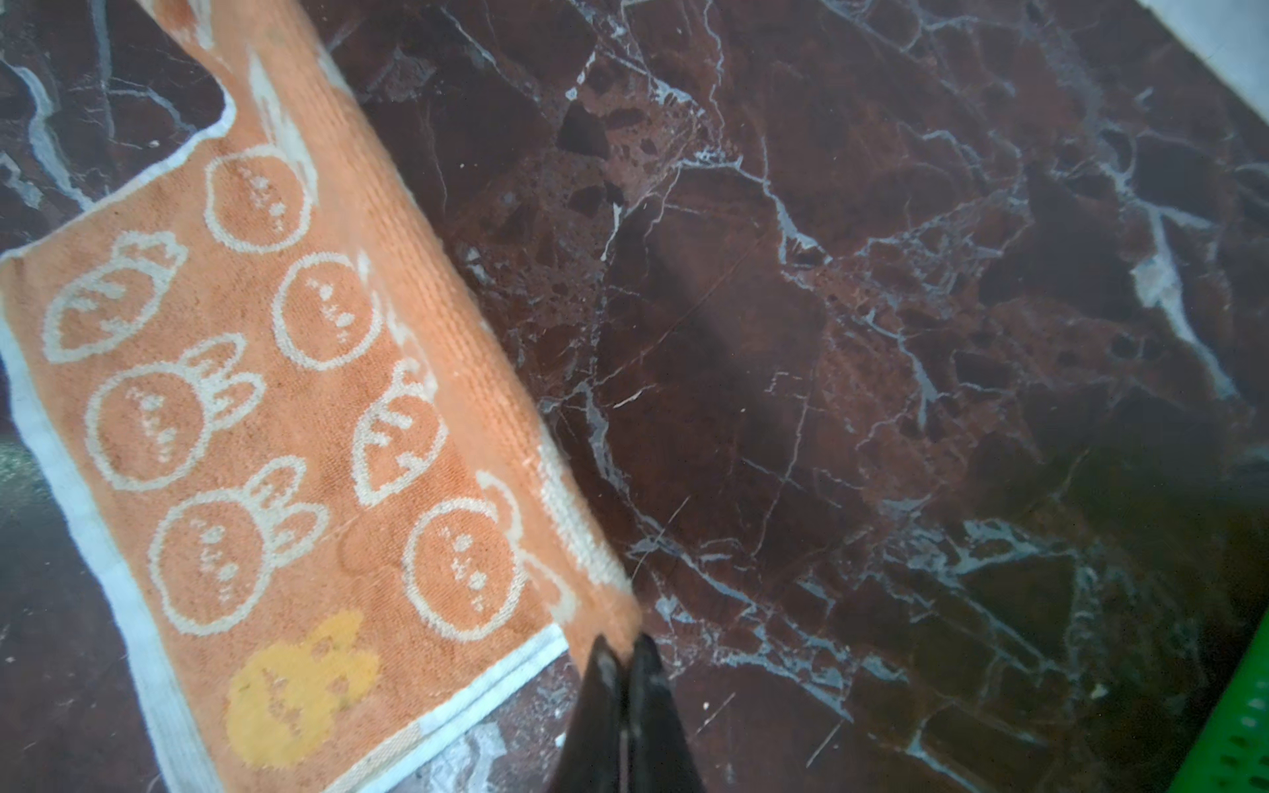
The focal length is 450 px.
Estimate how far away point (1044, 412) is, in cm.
19.0
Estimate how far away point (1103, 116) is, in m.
0.214
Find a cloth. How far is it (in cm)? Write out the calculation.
Pixel: (337, 535)
Opposite edges: (124, 187), (437, 752)
Apparent size = sqrt((437 - 124)**2 + (752 - 187)**2) = 646 px
Real size ~ 26.6 cm
Distance = focal length * real size / apparent size = 450 * 26.6 / 646 = 18.5 cm
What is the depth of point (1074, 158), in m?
0.210
